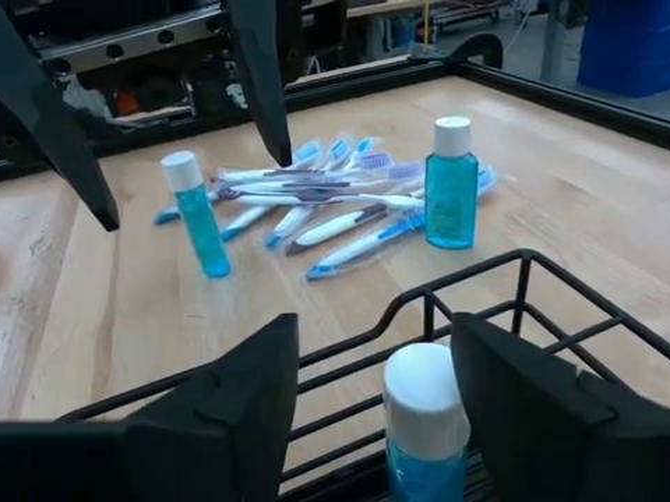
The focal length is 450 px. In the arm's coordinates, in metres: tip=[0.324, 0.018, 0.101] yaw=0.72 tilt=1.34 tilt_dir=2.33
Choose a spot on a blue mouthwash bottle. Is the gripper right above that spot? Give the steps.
Blue mouthwash bottle: pixel (415, 371)
Going straight down, the gripper lands at: (384, 382)
Error right in the image ~ 0.008 m
Error up in the image ~ 0.003 m
Image right, in the arm's axes = (cos(yaw), sin(yaw)) = (cos(0.72), sin(0.72)) = (0.752, 0.659)
Image up, in the arm's axes = (-sin(yaw), cos(yaw)) = (-0.659, 0.752)
Move = error right * image right + error up * image up = 0.008 * (0.752, 0.659) + 0.003 * (-0.659, 0.752) = (0.004, 0.008) m
New position = tip + move = (0.324, 0.018) + (0.004, 0.008) = (0.328, 0.026) m
Length of the move = sqrt(0.004**2 + 0.008**2) = 0.009 m
Lined up (within 0.02 m)? 0.009 < 0.02, so yes
